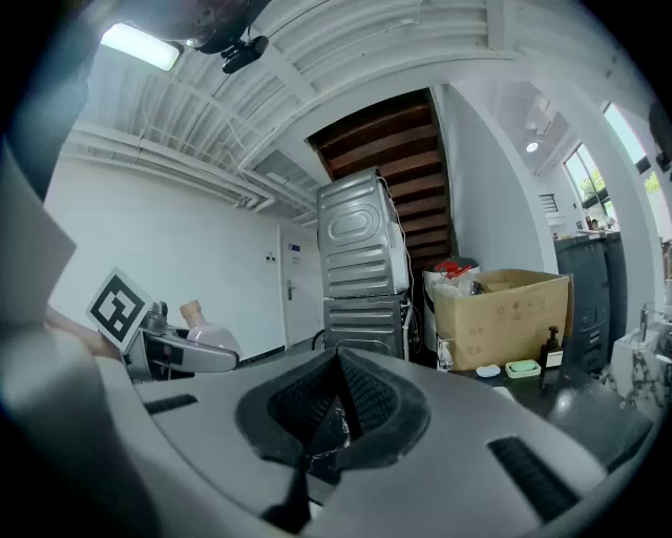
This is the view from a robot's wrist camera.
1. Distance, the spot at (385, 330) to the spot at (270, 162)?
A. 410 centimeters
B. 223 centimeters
B
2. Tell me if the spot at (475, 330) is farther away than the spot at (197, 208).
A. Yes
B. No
B
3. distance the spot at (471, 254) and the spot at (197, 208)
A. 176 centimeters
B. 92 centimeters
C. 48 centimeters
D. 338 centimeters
D
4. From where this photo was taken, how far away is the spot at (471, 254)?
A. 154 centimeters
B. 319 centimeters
A
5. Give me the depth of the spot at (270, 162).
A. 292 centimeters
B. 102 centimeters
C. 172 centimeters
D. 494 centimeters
C
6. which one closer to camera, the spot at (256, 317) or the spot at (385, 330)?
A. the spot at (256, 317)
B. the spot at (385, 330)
B
